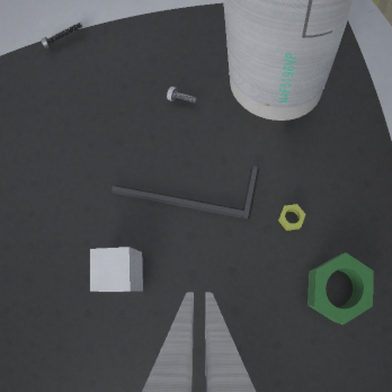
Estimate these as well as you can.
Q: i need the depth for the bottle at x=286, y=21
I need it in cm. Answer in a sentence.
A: The camera is separated from the bottle at x=286, y=21 by 11.5 centimetres.
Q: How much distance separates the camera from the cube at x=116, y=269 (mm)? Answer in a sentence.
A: In this image, the depth of the cube at x=116, y=269 is roughly 158 millimetres.
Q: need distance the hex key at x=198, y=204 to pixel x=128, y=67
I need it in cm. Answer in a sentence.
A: The hex key at x=198, y=204 and pixel x=128, y=67 are 12.0 centimetres apart.
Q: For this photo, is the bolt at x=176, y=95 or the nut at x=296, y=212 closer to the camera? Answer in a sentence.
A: Out of the bolt at x=176, y=95 and the nut at x=296, y=212, closest to the camera is the nut.
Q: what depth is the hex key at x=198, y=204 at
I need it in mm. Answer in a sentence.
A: From the lens, the hex key at x=198, y=204 is about 181 millimetres away.
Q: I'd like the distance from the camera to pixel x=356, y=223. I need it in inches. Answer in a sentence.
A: Pixel x=356, y=223 appears at a camera distance of 6.7 inches.
